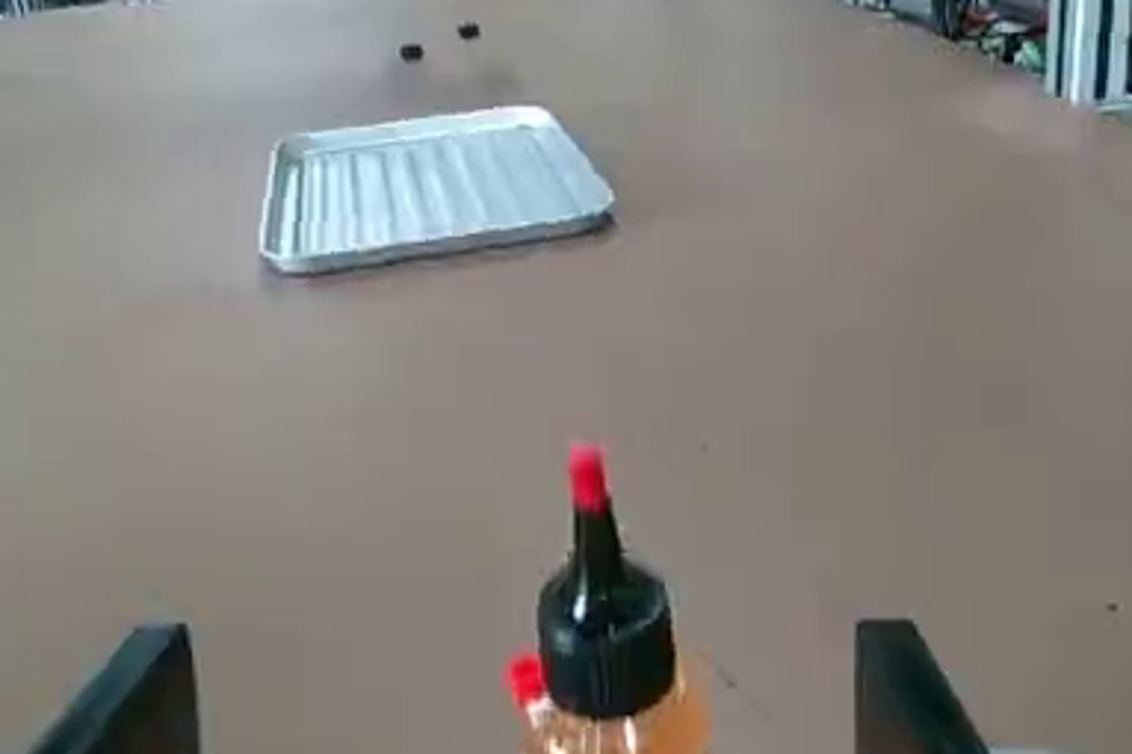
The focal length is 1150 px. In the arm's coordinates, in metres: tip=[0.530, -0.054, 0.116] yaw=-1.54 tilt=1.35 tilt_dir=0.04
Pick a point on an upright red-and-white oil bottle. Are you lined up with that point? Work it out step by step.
Upright red-and-white oil bottle: at (610, 669)
Going straight down, the gripper lands: below the image
Offset right in the image ≈ 0.009 m
Offset up in the image ≈ 0.022 m
Image right, in the arm's axes = (cos(yaw), sin(yaw)) = (cos(-1.54), sin(-1.54)) = (0.031, -1.000)
Image up, in the arm's axes = (-sin(yaw), cos(yaw)) = (1.000, 0.031)
Move = offset right × image right + offset up × image up = 0.009 × (0.031, -1.000) + 0.022 × (1.000, 0.031) = (0.022, -0.008) m
New position = tip + move = (0.530, -0.054) + (0.022, -0.008) = (0.552, -0.062) m
Length of the move = √(0.022² + (-0.008)²) = 0.023 m
Lined up (within 0.02 m)? 0.023 ≥ 0.02, so no
